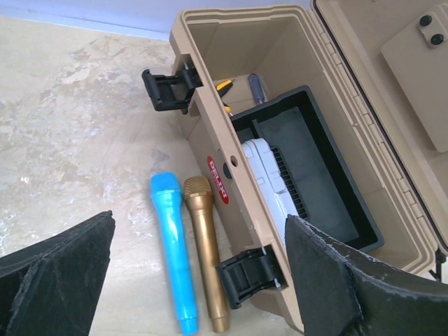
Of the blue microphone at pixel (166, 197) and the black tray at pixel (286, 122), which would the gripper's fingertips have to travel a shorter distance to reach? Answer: the blue microphone
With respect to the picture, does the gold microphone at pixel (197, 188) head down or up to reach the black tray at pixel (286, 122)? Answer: up
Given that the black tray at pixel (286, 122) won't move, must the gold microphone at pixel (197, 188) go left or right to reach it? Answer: right
